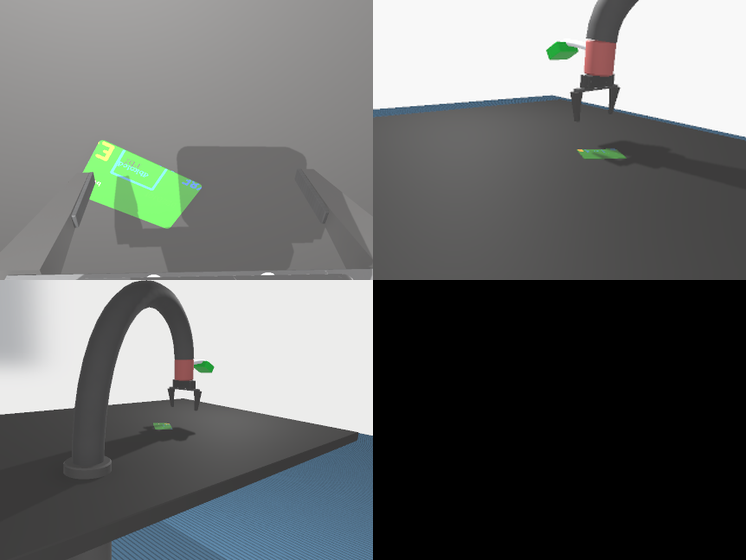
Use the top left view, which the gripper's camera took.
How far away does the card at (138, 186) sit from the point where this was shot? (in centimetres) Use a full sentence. The distance between the lens and the card at (138, 186) is 21.7cm.
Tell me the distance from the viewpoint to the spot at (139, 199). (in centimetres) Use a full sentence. The spot at (139, 199) appears at a camera distance of 22.4cm.
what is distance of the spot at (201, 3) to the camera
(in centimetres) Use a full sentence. The distance between the lens and the spot at (201, 3) is 16.0cm.
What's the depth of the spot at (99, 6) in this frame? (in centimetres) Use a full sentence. The spot at (99, 6) lies at roughly 15.6cm from the camera.
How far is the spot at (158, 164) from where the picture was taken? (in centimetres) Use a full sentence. Measured from the camera, the spot at (158, 164) is 21.0cm away.
